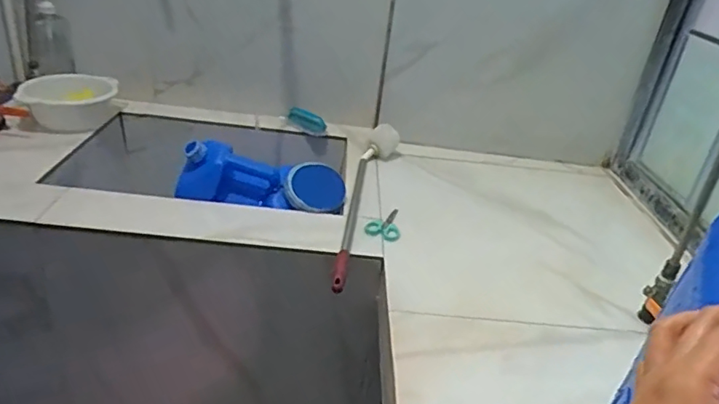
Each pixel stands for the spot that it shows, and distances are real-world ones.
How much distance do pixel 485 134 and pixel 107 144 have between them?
36.68 inches

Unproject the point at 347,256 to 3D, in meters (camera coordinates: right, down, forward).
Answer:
(-0.021, 0.094, 0.941)

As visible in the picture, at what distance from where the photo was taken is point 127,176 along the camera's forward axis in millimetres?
1304

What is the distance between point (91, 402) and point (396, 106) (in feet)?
3.138

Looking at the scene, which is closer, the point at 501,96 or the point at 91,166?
the point at 91,166

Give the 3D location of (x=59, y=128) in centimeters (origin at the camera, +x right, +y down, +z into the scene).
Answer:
(-62.0, -15.1, 112.1)

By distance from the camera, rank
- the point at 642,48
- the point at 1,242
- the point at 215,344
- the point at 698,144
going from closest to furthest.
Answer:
the point at 1,242 < the point at 215,344 < the point at 698,144 < the point at 642,48

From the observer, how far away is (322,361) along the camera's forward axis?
1.073 m

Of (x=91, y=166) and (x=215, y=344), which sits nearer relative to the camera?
(x=215, y=344)

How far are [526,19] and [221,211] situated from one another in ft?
2.909

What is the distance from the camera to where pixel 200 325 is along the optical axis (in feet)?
3.235

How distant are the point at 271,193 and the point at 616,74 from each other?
896 millimetres

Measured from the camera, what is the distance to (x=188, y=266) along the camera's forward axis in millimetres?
915

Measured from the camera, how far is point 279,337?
1028 mm

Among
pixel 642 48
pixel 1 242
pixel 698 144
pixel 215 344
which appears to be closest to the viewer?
pixel 1 242

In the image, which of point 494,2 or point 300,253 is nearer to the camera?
point 300,253

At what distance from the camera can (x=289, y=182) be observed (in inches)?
42.29

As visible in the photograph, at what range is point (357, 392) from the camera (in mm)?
1117

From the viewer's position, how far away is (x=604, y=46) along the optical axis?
52.33 inches

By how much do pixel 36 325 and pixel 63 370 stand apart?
115 mm

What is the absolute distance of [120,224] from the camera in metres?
0.885

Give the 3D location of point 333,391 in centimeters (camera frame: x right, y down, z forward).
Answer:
(-5.3, 38.8, 111.1)

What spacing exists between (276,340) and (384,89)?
67.2 centimetres
